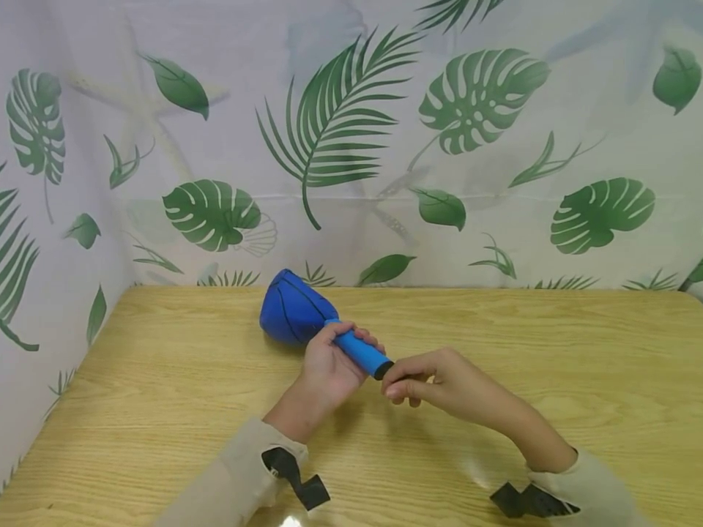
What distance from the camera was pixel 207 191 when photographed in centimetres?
54.1

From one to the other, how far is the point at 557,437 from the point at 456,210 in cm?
34.6

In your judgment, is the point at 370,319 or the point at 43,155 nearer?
the point at 43,155

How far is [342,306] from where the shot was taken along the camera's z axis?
647mm

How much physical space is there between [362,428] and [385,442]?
33 millimetres

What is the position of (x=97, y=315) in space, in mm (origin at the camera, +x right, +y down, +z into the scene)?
(-402, 92, 560)

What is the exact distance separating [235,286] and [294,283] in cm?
20.0

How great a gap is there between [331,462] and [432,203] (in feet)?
1.332

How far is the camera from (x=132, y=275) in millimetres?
657

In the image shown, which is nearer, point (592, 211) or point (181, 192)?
point (181, 192)

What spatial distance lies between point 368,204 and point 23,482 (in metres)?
0.588

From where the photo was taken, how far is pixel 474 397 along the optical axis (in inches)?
14.49

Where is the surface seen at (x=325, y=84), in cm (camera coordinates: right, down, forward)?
(-3.1, -23.7, 45.2)

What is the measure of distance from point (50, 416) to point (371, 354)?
0.444 metres

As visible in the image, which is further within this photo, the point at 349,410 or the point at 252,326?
the point at 252,326

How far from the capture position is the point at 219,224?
0.583 m

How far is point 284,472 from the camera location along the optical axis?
0.364 metres

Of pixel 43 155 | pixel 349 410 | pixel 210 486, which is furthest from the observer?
pixel 349 410

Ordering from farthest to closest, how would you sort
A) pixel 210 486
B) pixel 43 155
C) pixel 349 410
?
pixel 349 410
pixel 43 155
pixel 210 486

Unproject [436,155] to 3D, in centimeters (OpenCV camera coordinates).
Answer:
(11.2, -16.0, 52.3)

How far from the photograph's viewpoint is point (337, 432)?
486 mm

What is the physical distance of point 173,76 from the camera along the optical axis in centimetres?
42.6

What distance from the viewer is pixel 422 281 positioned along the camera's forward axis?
698mm
